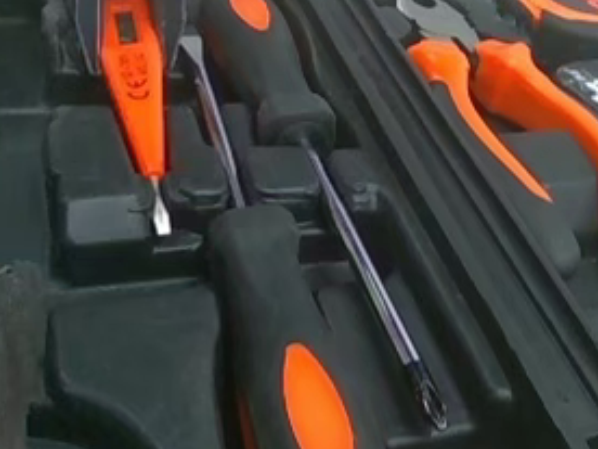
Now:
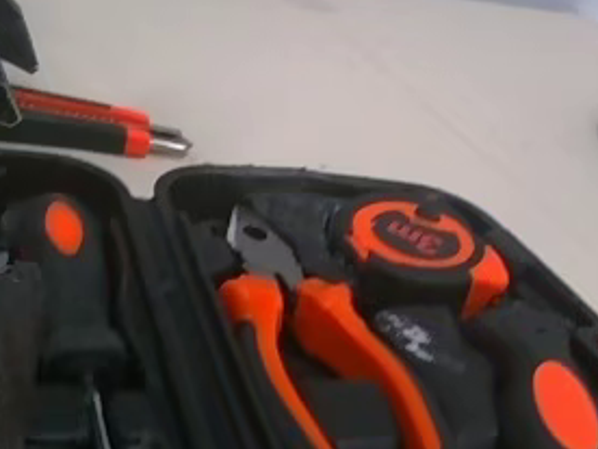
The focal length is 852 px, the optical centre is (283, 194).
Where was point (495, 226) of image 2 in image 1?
out of view
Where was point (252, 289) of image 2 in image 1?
[436, 52]
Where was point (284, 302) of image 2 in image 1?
[469, 63]
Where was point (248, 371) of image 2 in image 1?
[454, 124]
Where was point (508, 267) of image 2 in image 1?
out of view
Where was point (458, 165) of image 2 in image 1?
out of view
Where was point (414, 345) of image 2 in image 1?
out of view
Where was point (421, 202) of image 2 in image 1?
out of view
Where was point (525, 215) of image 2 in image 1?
out of view
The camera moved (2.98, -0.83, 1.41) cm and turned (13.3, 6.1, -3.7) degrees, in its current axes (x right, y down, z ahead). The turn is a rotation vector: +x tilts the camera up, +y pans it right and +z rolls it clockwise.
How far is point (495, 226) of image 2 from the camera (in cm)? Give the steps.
In image 1: out of view, so can't triangulate
Depth by eye ~ 33.6 cm
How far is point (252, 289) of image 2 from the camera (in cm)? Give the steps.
In image 1: (436, 52)
Lens distortion: small
Without the rotation = (436, 52) rotated by (-13.3, -6.1, 3.7) degrees = (345, 259)
Parallax in x = 345 - 252 = 93 px
Pixels from centre = 345 - 283 = 62 px
Depth = (focal length * move right - pixels from centre * move ahead) / parallax = (852 * 2.98 - 62 * 1.41) / 93 = (2538.96 - 87.42) / 93 = 2451.54 / 93 = 26.4 cm
